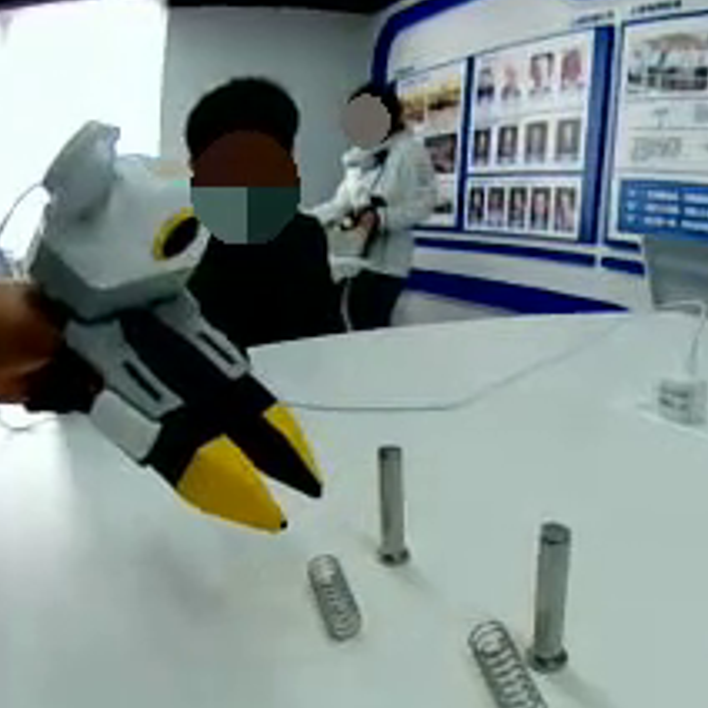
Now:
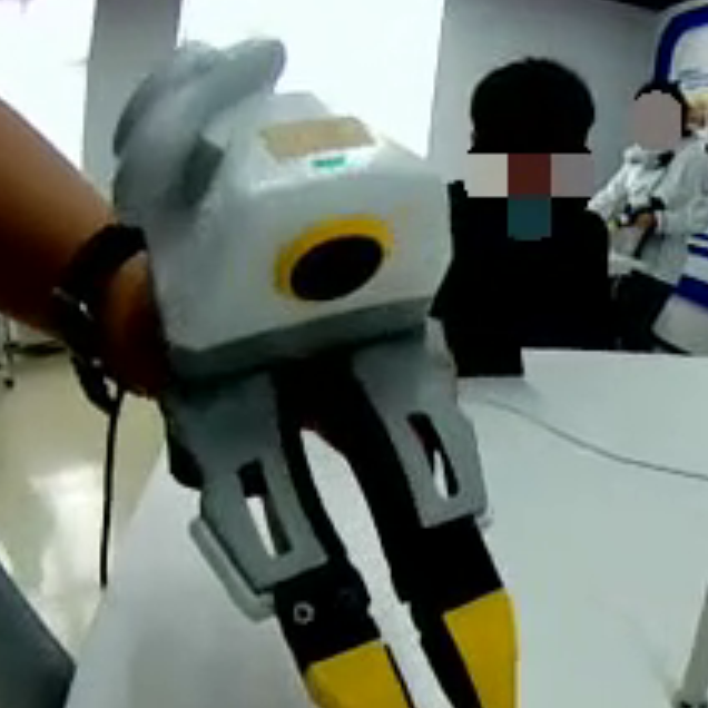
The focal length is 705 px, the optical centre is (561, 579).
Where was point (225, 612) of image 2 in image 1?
[9, 576]
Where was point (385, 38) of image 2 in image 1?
[109, 79]
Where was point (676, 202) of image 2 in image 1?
[396, 197]
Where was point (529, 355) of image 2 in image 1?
[254, 349]
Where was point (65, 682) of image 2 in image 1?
out of view
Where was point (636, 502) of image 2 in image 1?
[345, 436]
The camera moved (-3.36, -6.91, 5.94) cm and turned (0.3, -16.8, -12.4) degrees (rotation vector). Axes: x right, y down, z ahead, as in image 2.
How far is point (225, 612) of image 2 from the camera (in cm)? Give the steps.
In image 1: (9, 576)
Lens distortion: too large to triangulate
Depth ~ 30.7 cm
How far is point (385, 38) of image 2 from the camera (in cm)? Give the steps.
In image 1: (109, 79)
Lens distortion: too large to triangulate
Depth ~ 330.4 cm
